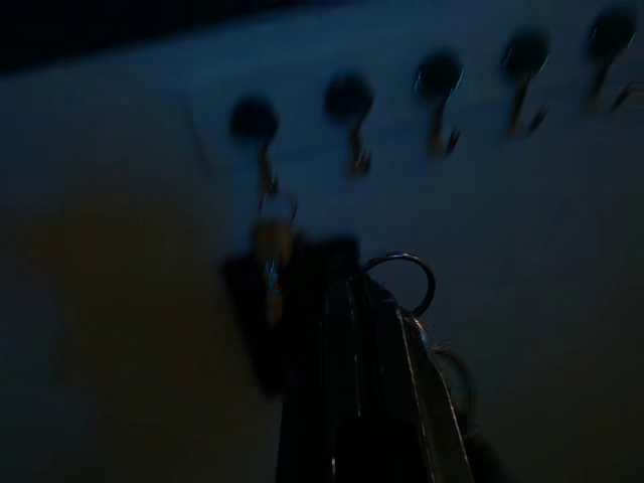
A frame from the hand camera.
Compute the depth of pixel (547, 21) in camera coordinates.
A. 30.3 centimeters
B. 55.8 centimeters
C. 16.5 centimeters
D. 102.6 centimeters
C
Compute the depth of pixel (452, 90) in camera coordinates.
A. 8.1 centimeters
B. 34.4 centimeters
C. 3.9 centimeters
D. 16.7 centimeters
D
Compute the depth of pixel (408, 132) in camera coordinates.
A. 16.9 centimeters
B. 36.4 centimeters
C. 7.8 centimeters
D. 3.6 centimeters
A
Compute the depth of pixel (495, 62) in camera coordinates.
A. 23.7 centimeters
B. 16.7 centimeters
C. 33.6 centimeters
B
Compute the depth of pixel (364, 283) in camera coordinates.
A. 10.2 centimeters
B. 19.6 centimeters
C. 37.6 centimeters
A
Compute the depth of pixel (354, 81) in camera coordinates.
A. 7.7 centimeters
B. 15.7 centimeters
B
